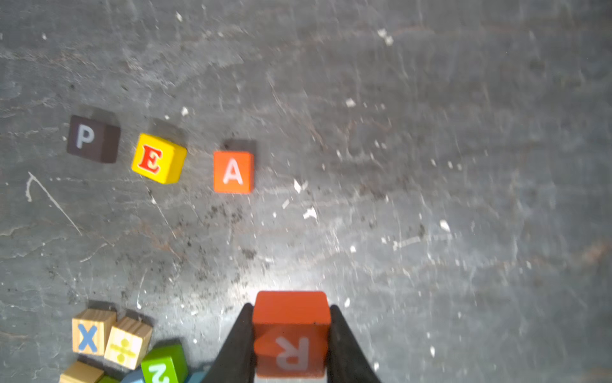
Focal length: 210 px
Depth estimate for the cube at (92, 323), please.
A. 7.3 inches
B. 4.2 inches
A. 7.3 inches
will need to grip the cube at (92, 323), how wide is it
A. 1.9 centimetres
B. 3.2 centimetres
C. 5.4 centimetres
B. 3.2 centimetres
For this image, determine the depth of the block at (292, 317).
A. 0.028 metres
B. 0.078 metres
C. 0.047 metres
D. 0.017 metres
B. 0.078 metres
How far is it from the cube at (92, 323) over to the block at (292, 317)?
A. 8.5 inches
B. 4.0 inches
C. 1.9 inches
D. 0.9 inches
A. 8.5 inches
